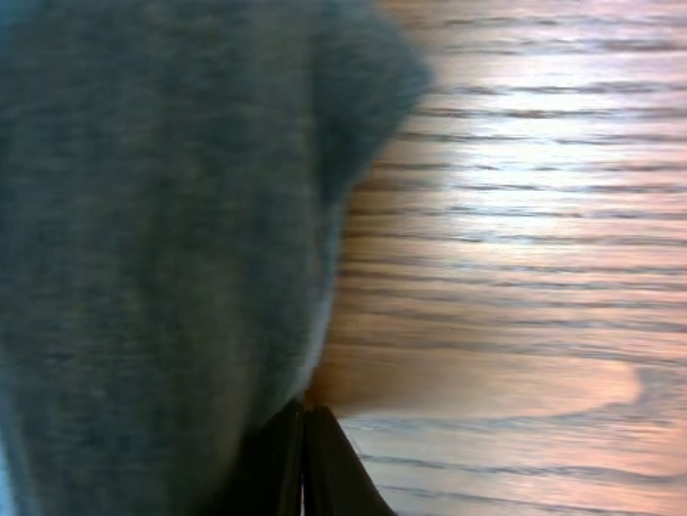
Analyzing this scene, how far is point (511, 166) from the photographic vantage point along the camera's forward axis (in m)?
0.090

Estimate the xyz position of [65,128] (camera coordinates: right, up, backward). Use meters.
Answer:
(-0.051, 0.024, -0.081)

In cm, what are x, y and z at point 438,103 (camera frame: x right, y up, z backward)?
(1.7, 2.9, -8.8)

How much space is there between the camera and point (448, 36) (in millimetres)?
85

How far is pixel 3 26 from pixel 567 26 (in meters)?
0.100

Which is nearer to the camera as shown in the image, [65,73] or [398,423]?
[65,73]

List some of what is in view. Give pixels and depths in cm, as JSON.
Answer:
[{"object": "blurred denim-blue garment", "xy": [92, 245], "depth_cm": 8.6}, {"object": "wooden table", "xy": [563, 215], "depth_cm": 9.2}]

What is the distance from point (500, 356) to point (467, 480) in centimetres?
3.1

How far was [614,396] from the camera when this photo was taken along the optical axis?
99 mm

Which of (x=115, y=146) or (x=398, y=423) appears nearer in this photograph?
(x=115, y=146)

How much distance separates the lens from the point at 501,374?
0.100 m

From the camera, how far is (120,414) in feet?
0.303

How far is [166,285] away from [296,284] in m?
0.025

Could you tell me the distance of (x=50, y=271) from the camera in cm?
8.7

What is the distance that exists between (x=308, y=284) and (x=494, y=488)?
2.51 inches

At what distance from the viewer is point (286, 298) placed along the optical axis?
3.56 inches

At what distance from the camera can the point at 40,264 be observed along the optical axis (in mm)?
87

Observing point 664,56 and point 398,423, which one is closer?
point 664,56
